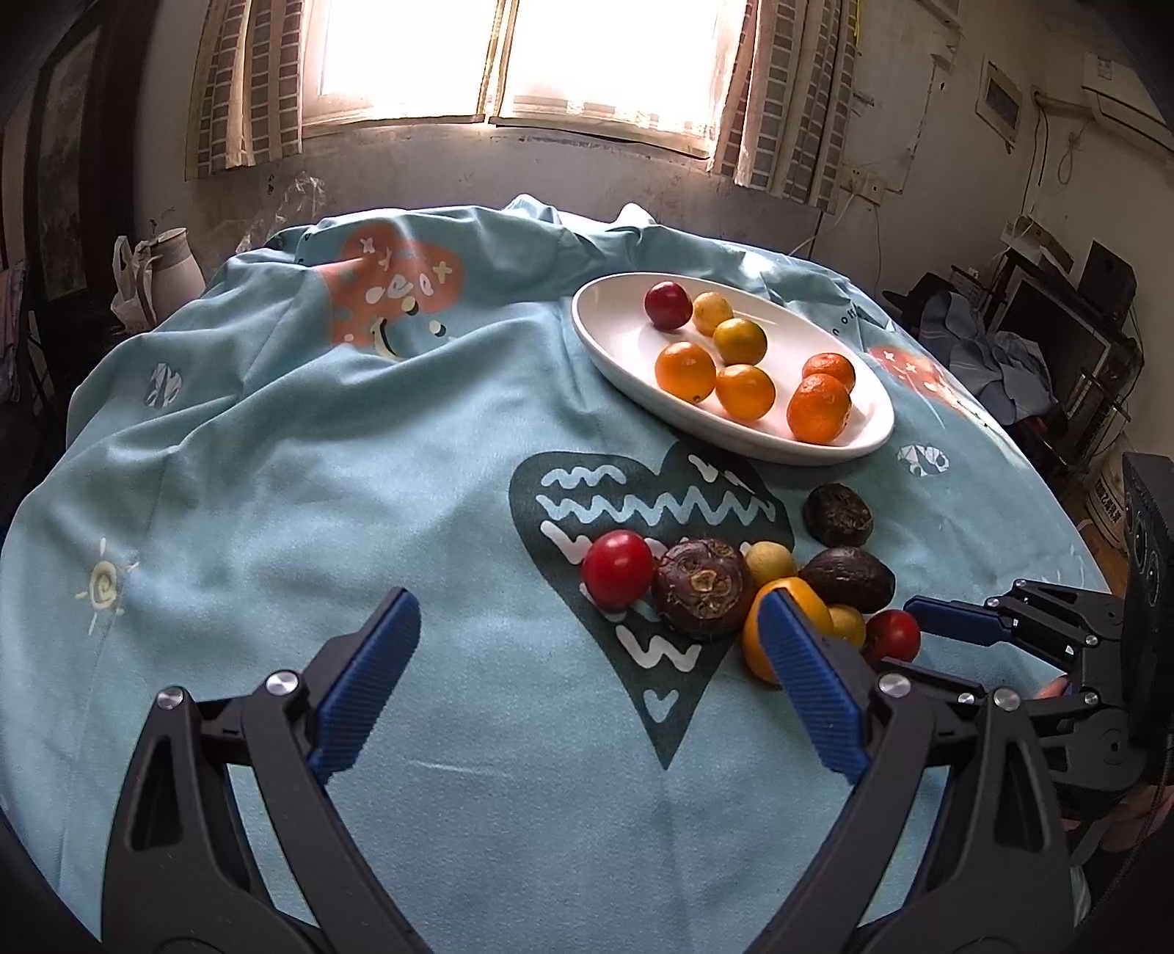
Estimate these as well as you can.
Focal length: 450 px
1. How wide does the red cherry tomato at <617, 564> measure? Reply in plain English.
About 2.8cm across.
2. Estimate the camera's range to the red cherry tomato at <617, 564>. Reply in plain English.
That's 16.6cm.
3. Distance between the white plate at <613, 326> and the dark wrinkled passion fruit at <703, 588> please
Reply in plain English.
Best guess: 23.3cm.
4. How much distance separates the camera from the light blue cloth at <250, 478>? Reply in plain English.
About 18.0cm.
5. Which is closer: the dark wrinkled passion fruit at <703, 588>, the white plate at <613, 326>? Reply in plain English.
That would be the dark wrinkled passion fruit.
